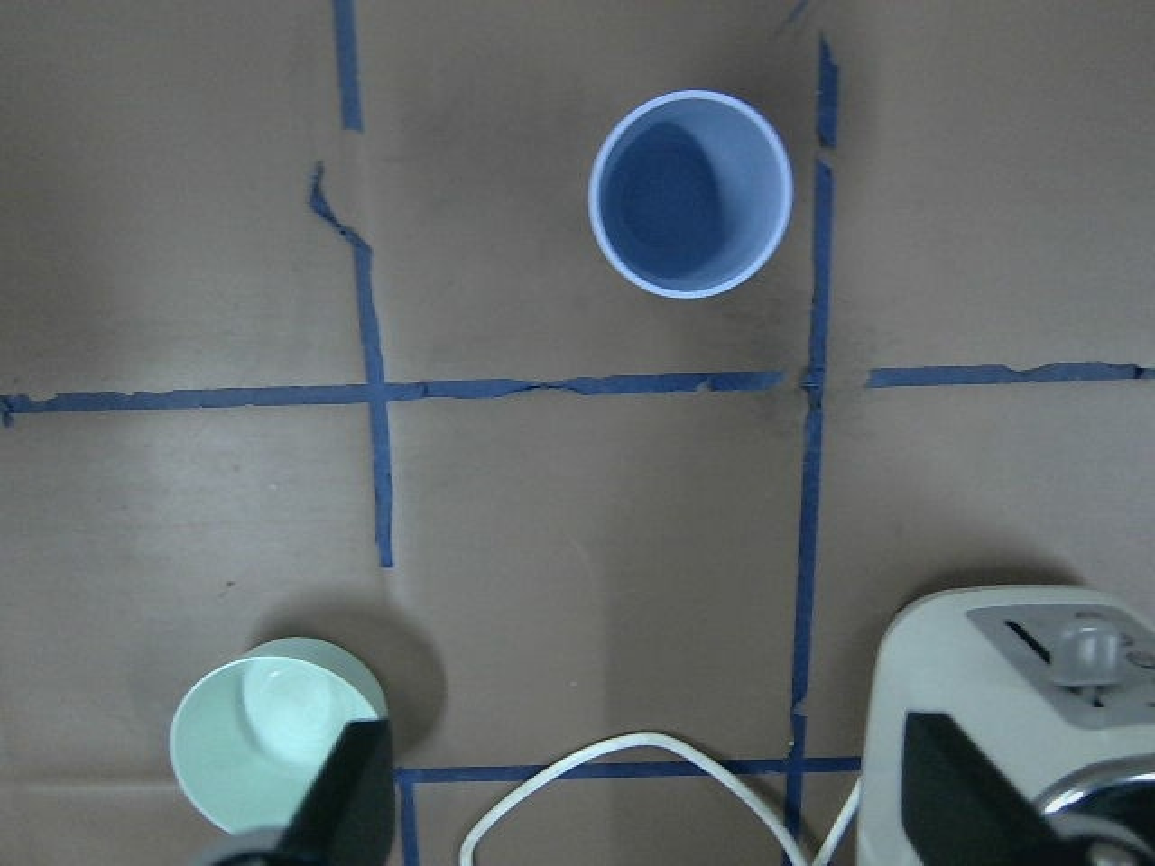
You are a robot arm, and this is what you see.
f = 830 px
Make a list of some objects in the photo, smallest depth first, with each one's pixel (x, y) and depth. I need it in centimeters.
- light blue cup: [690, 193]; 42.0 cm
- light blue cup: [249, 740]; 49.7 cm

